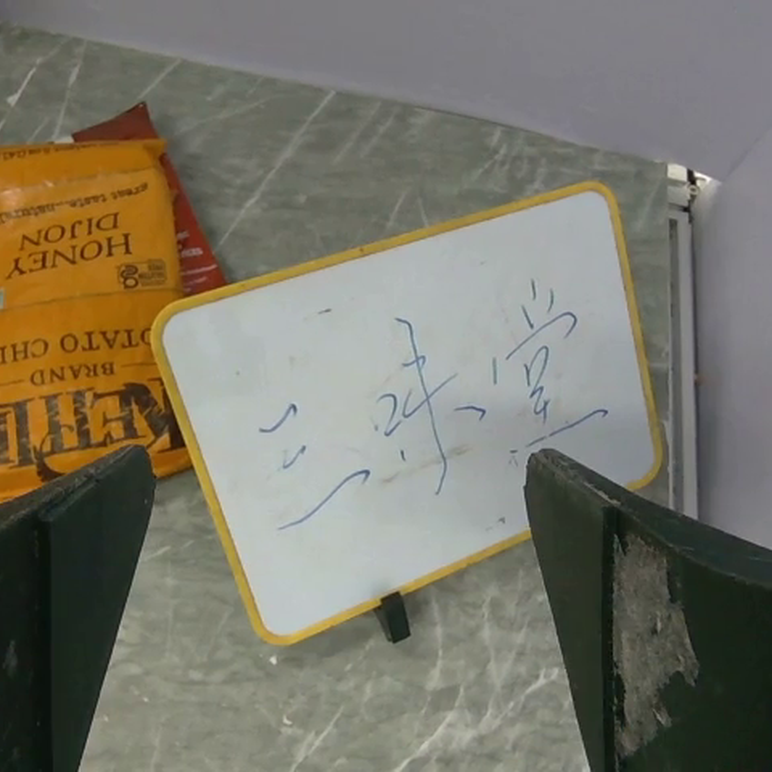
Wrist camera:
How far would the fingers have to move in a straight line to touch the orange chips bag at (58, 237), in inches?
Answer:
About 15.8 in.
